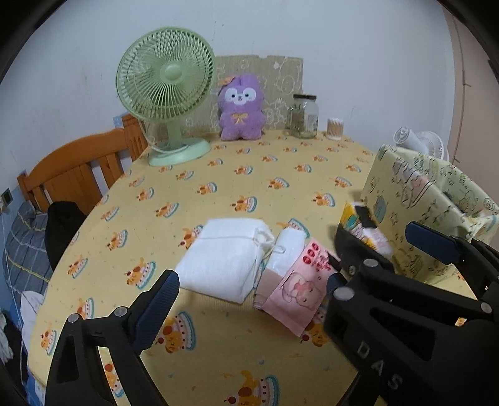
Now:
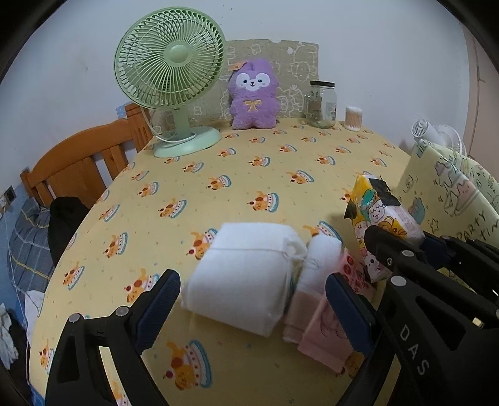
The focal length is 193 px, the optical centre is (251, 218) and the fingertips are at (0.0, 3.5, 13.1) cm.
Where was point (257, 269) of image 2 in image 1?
[233, 252]
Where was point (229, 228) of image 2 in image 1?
[212, 222]
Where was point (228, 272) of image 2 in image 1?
[210, 255]
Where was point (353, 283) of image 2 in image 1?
[315, 264]
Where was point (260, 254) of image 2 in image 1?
[236, 241]
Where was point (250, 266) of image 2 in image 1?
[227, 250]
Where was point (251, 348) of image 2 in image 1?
[228, 316]
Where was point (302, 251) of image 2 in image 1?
[270, 239]
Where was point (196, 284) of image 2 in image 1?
[185, 266]
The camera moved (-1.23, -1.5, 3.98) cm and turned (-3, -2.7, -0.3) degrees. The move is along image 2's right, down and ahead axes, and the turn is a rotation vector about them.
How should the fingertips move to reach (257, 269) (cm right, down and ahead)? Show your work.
In image 1: (233, 252)
Lens distortion: too large to triangulate
Estimated depth ≈ 13.0 cm
Right of the camera = (x - centre x) · depth / focal length = (257 - 251) · 13.0 / 193 = 0.4 cm
Down from the camera = (y - centre y) · depth / focal length = (269 - 218) · 13.0 / 193 = 3.4 cm
Offset = (right, down, depth) - fingertips = (0.4, 3.4, 13.0) - (0.0, 3.5, 13.1) = (0.4, -0.1, -0.1) cm
If I closed now, would that point be between the fingertips? yes
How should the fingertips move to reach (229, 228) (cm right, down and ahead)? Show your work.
In image 1: (212, 222)
Lens distortion: small
Without the rotation = (212, 222) rotated by (3, 2.7, 0.3) degrees = (221, 212)
Disparity in y = 212 - 228 = -16 px
Pixels from centre = 212 - 218 = -6 px
Depth = (focal length · move down - pixels from centre · move ahead) / disparity = (193 · (-1.5) - (-6) · 3.98) / (-16) = (-289.5 - (-23.88)) / (-16) = -265.62 / (-16) = 16.6 cm
Right of the camera = (x - centre x) · depth / focal length = (229 - 251) · 16.6 / 193 = -1.9 cm
Down from the camera = (y - centre y) · depth / focal length = (228 - 218) · 16.6 / 193 = 0.9 cm
Offset = (right, down, depth) - fingertips = (-1.9, 0.9, 16.6) - (0.0, 3.5, 13.1) = (-1.9, -2.6, 3.5) cm
If I closed now, would that point be between the fingertips? no
